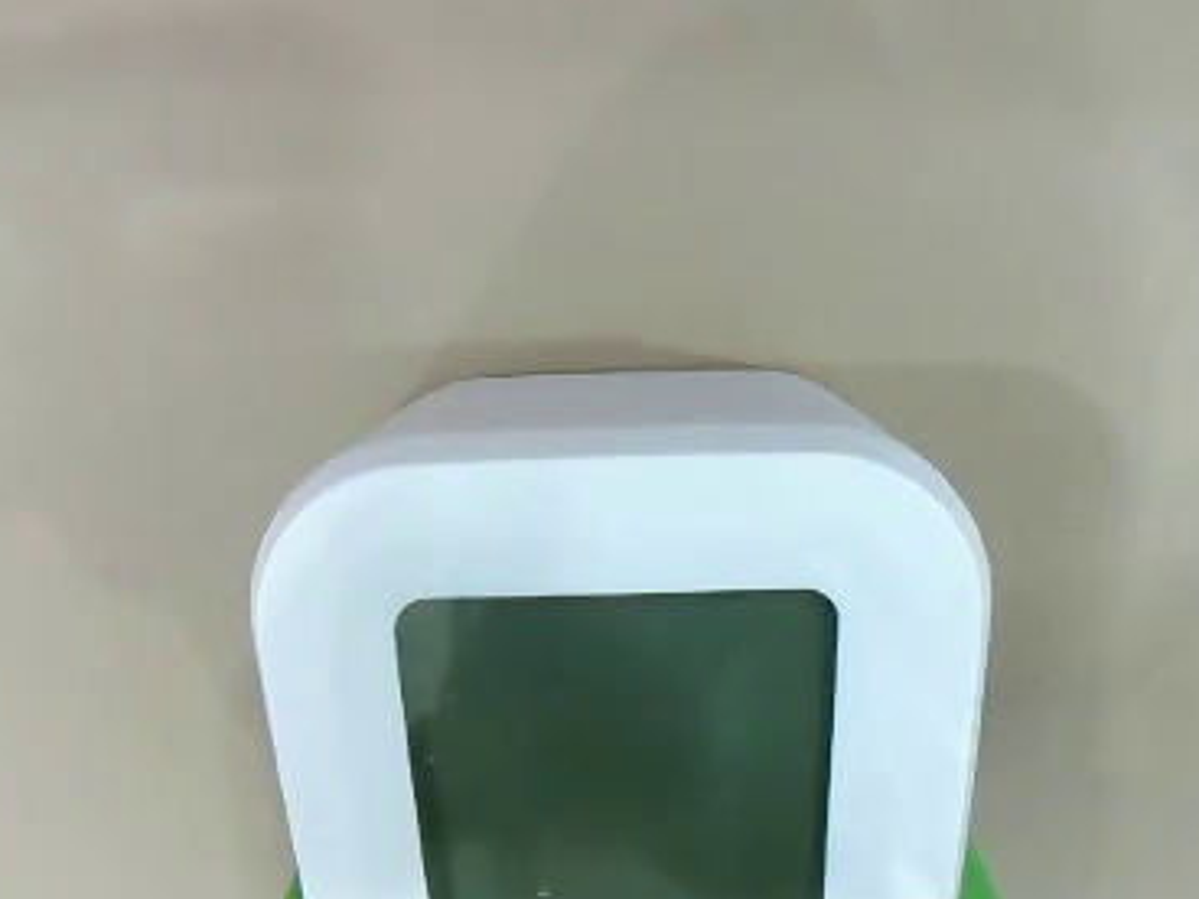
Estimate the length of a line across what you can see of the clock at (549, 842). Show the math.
Physical size ~ 6.7 cm
Opposite edges: (293, 848), (964, 834)
Size in the image = sqrt((964 - 293)**2 + (848 - 834)**2) = 671 px
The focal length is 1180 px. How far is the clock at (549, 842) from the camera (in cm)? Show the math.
Distance from the camera = focal length * physical size / size in the image = 1180 * 6.7 / 671 = 11.8 cm
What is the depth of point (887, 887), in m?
0.115
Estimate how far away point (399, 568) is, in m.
0.104
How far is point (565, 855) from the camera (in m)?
0.114
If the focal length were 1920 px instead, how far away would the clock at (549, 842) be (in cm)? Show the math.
Distance from the camera = focal length * physical size / size in the image = 1920 * 6.7 / 671 = 19.2 cm
